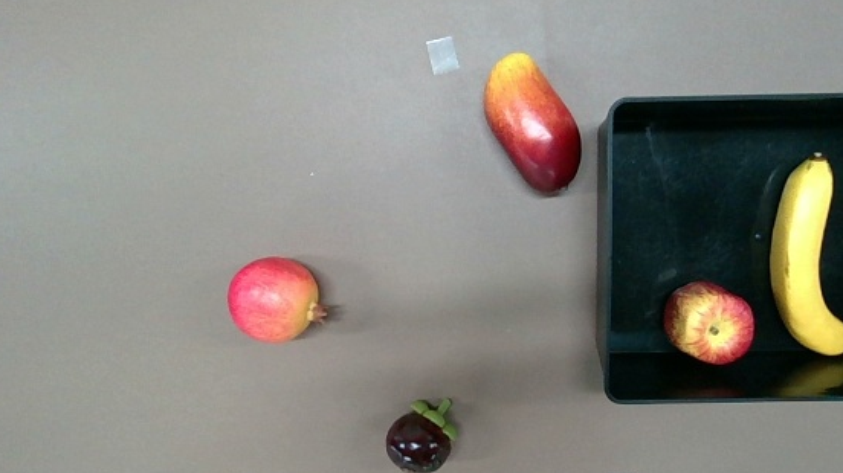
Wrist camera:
Q1. If the robot picked up the apple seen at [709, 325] and carried it over to the box seen at [697, 170], would it move up or down in the image?
A1. Up.

Q2. Do you think the apple is too wide for the gripper fingers if they open to 15 centimeters? Write 1 for yes and 0 for no.
A2. 0

Q3. Tell me the move, in the camera's own directions (left/right, up/down, forward/back), that brings the box seen at [697, 170] to where the banana seen at [811, 322] is.
A3. 9.7 centimeters to the right, then 13.9 centimeters down, then 1.6 centimeters back.

